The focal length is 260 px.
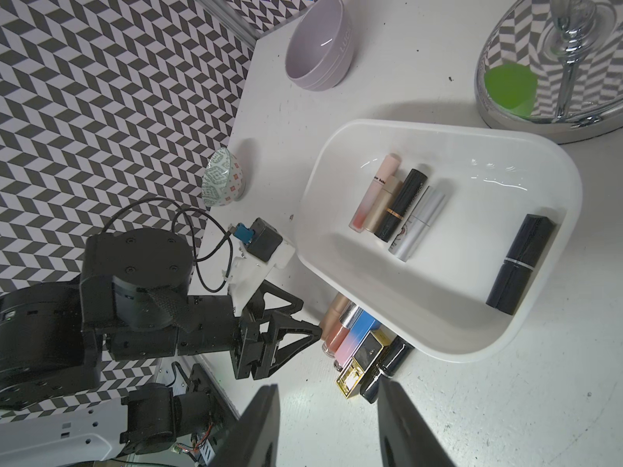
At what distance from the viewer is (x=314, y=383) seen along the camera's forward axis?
327mm

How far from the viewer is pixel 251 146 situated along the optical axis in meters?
0.559

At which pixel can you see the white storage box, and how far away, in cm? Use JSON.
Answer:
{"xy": [403, 126], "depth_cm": 25.4}

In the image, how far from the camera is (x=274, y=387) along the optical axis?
3.47 inches

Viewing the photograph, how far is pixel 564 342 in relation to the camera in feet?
0.628

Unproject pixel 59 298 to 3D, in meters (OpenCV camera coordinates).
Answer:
(-0.205, 0.050, 0.209)

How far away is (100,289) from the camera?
19.1 centimetres

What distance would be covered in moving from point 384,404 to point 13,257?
705 mm

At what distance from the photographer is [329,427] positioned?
0.988 feet

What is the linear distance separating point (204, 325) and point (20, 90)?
0.533m

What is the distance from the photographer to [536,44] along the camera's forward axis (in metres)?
0.229

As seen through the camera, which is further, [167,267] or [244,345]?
[244,345]

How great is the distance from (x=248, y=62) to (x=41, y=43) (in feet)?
1.322

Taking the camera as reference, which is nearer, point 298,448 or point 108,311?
point 108,311

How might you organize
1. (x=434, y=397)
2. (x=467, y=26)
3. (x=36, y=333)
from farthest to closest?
(x=467, y=26) → (x=434, y=397) → (x=36, y=333)

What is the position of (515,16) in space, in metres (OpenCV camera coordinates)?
(0.186, -0.185, 0.246)

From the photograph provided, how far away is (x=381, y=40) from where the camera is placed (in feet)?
1.241

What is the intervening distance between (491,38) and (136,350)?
1.412 ft
